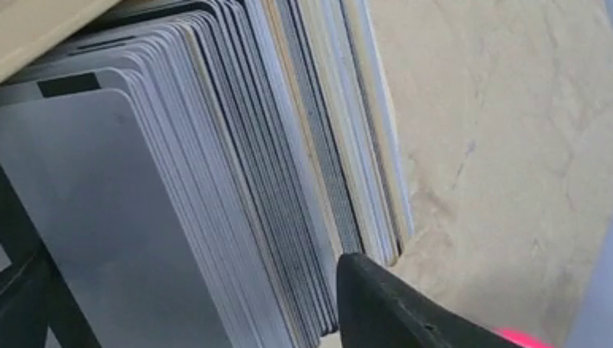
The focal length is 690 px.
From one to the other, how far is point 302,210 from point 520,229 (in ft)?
0.830

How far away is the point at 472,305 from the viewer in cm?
34.7

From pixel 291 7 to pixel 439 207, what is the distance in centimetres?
18.8

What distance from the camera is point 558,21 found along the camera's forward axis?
367 millimetres

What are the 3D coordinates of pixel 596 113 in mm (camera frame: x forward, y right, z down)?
(425, 163, -34)

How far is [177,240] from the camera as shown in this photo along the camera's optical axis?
0.406ft

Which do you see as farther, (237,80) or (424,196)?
(424,196)

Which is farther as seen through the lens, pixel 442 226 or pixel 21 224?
pixel 442 226

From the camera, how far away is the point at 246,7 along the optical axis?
0.413 feet

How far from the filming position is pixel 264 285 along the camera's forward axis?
0.142 metres

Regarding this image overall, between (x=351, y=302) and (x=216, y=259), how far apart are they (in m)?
0.028

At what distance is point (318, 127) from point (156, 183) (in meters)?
0.043

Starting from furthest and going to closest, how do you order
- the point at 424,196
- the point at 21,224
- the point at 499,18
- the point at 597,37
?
the point at 597,37 > the point at 499,18 > the point at 424,196 > the point at 21,224

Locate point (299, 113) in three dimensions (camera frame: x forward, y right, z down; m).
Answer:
(0.141, -0.002, -0.012)

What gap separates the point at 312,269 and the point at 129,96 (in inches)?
2.48

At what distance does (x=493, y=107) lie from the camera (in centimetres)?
33.0

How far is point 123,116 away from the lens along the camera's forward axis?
111 mm

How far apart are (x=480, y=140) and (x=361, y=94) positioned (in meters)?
0.177

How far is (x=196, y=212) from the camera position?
0.123m

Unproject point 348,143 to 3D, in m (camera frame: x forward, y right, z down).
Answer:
(0.158, 0.009, -0.007)

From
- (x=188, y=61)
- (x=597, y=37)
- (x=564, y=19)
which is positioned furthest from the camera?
(x=597, y=37)

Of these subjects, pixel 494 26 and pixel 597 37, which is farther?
pixel 597 37

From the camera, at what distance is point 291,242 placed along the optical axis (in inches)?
5.75
